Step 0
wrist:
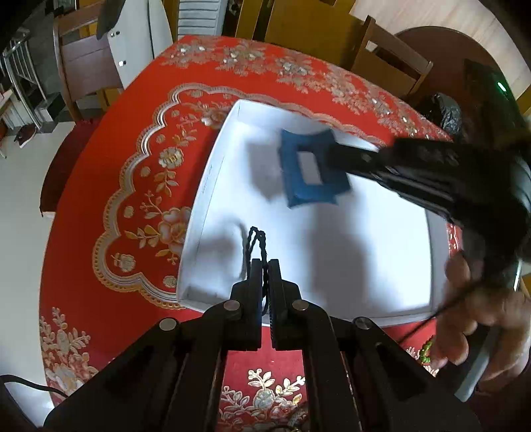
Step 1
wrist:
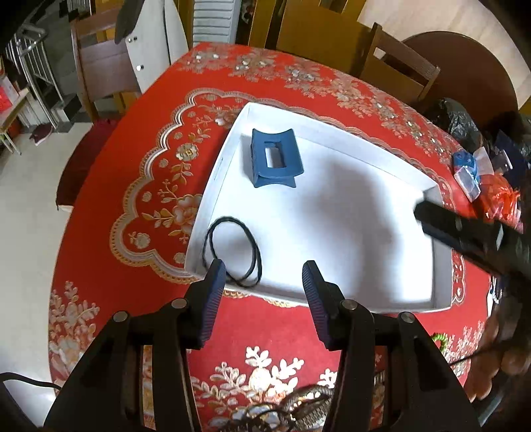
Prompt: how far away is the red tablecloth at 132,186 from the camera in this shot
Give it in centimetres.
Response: 19 cm.

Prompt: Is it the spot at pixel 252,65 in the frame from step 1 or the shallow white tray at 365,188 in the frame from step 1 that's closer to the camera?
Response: The shallow white tray at 365,188 in the frame from step 1.

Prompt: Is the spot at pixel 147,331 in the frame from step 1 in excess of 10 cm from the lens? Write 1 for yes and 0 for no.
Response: 0

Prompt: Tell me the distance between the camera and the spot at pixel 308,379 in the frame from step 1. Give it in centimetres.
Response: 15 cm.

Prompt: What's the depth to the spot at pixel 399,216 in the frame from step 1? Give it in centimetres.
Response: 25 cm.

